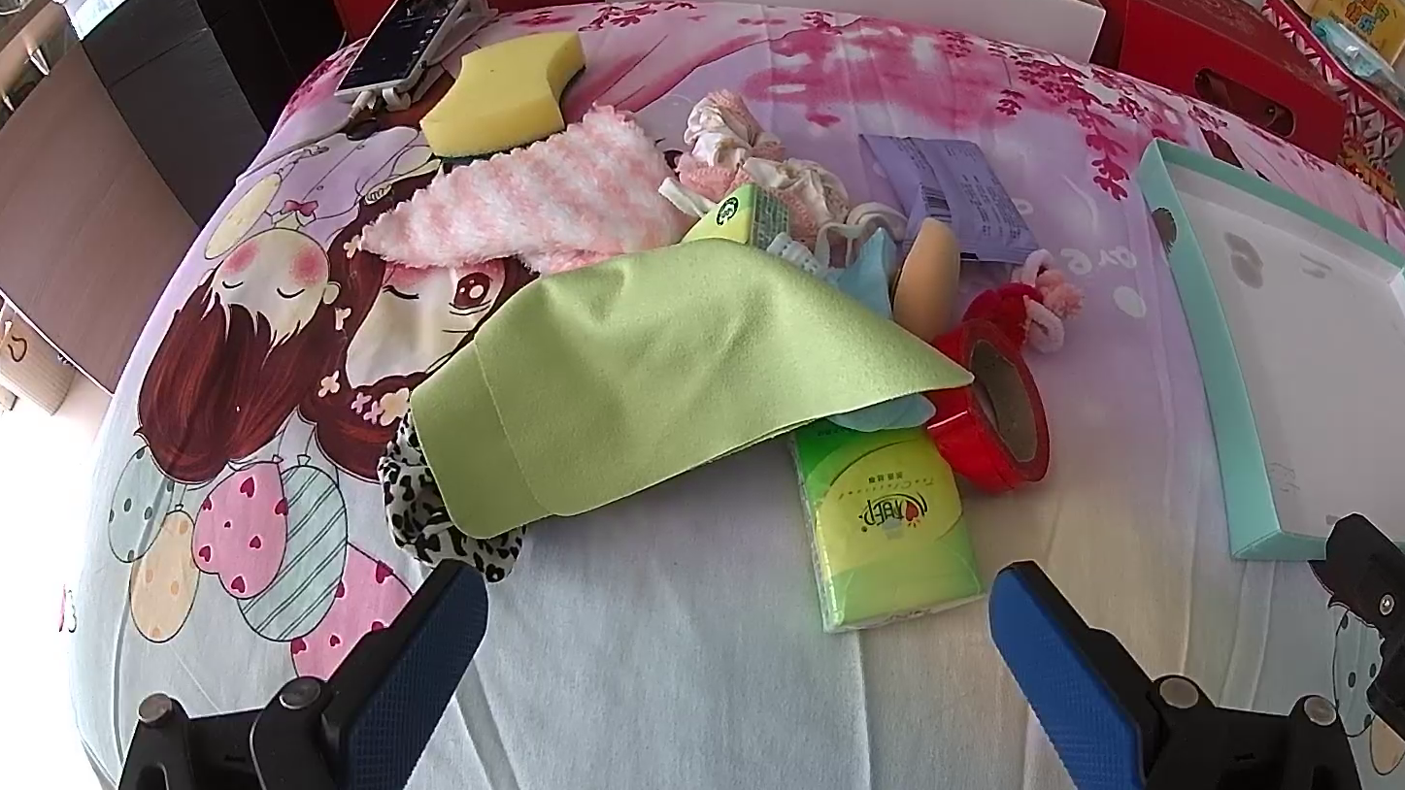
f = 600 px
Q: What's the grasp width for the green cloth? Answer in cm. Tell me briefly.
A: It measures about 6.3 cm.
Q: How far into the scene is the green packet, counting from the camera? Answer in cm. Tell me briefly.
A: Estimated at 16.8 cm.
Q: Please determine how far apart the green cloth located at (620, 374) and the cartoon bedsheet located at (664, 781) are. Answer in cm. Tell me briefly.
A: ~12.4 cm
Q: Tell me how far into the scene the cartoon bedsheet sits, measured from the camera. Answer in cm. Tell me briefly.
A: About 15.0 cm.
Q: Kindly provide the distance between the phone located at (394, 58) and the green packet located at (885, 510). Answer in cm. Tell me briefly.
A: approx 42.0 cm
